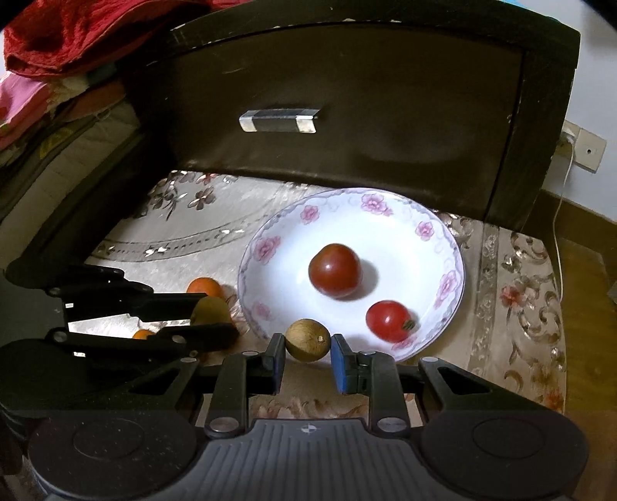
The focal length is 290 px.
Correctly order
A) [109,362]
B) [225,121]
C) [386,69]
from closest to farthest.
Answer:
1. [109,362]
2. [386,69]
3. [225,121]

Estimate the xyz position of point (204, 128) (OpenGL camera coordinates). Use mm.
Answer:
(-141, 192, -330)

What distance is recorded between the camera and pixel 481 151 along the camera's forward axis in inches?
8.20

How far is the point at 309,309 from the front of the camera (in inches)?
9.16

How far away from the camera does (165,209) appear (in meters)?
0.370

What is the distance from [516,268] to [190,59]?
418 mm

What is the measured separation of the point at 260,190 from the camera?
0.346 metres

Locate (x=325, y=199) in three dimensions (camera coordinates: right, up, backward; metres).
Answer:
(0.015, 0.072, -0.280)

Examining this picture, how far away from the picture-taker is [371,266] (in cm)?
24.8

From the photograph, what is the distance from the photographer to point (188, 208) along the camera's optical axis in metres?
0.359

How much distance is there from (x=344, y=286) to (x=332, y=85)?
184 millimetres

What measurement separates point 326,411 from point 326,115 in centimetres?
26.4

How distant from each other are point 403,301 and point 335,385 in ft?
0.278

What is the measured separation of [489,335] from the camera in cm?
19.4

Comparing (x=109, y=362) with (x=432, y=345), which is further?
(x=432, y=345)

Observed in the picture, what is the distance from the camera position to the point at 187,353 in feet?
0.421

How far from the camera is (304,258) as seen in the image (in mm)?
265

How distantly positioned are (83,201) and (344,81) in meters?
0.396

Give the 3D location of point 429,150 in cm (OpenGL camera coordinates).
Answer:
(11.2, 11.5, -23.6)

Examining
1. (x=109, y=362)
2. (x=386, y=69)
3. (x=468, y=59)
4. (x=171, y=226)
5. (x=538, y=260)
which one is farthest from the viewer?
(x=171, y=226)

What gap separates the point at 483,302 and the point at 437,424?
20.1 cm

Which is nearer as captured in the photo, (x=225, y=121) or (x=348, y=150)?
(x=348, y=150)
